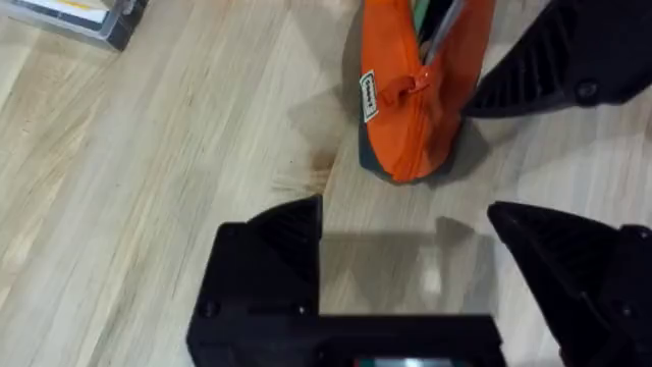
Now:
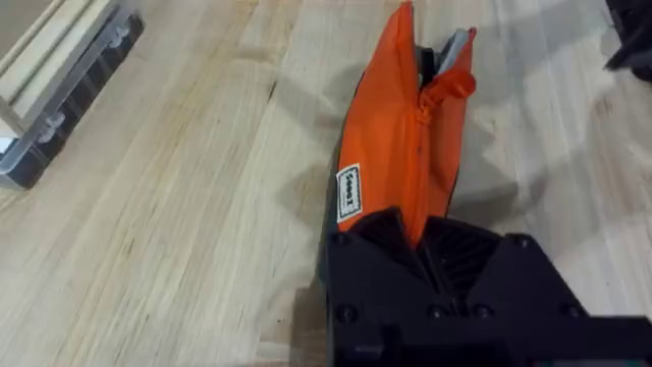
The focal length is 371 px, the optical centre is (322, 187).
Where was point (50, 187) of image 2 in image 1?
[135, 50]
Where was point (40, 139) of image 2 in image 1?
[124, 11]
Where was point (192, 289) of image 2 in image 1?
[232, 133]
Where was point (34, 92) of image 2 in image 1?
out of view
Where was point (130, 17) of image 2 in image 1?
out of view
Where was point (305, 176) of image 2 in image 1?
[325, 51]
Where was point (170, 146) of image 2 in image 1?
[219, 20]
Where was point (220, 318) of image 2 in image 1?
[251, 155]
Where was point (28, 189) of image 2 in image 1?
[121, 51]
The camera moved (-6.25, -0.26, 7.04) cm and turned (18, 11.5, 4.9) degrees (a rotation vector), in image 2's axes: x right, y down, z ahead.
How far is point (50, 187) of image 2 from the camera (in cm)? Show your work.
Match in image 1: (135, 50)
Lens distortion: small
Without the rotation = (135, 50) rotated by (-18, -11.5, -4.9) degrees = (38, 184)
Parallax in x = 38 − 50 = -12 px
Pixels from centre = 38 − 322 = -284 px
Depth = (focal length × move right − pixels from centre × move ahead) / parallax = (371 × (-6.25) − (-284) × 7.04) / (-12) = (-2318.75 − (-1999.36)) / (-12) = -319.39 / (-12) = 26.6 cm
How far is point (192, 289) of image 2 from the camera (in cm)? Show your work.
Match in image 1: (232, 133)
Lens distortion: small
Without the rotation = (232, 133) rotated by (-18, -11.5, -4.9) degrees = (147, 263)
Parallax in x = 147 − 192 = -45 px
Pixels from centre = 147 − 322 = -175 px
Depth = (focal length × move right − pixels from centre × move ahead) / parallax = (371 × (-6.25) − (-175) × 7.04) / (-45) = (-2318.75 − (-1232)) / (-45) = -1086.75 / (-45) = 24.1 cm
